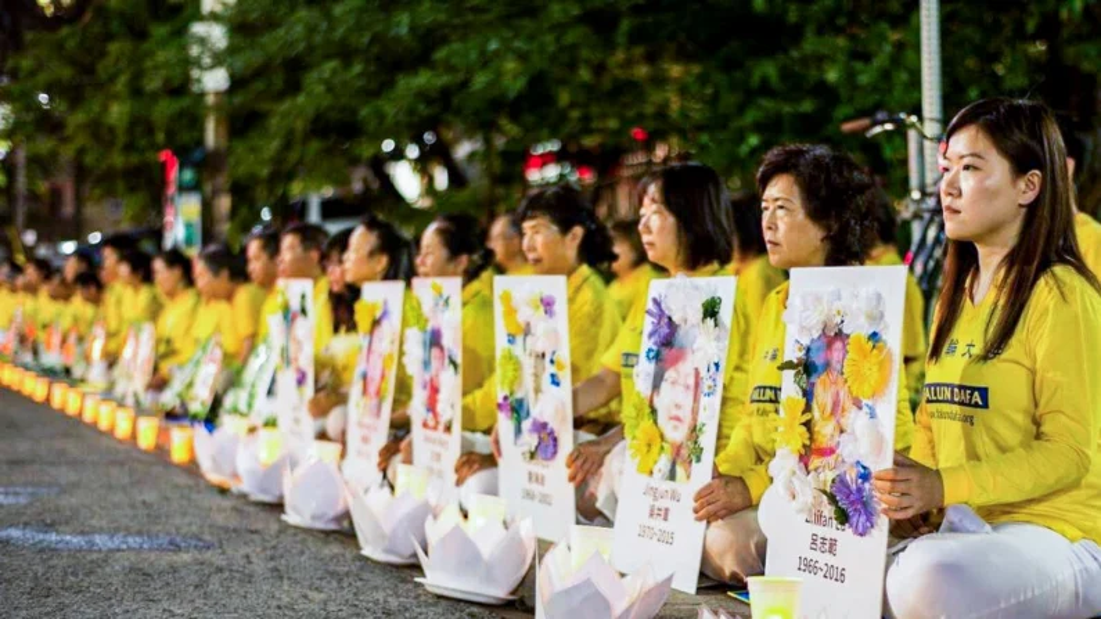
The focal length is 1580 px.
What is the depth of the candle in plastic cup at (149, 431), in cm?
1003.9
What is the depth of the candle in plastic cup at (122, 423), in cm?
1082.0
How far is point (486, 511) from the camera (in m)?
5.180
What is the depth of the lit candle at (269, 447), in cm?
747.7
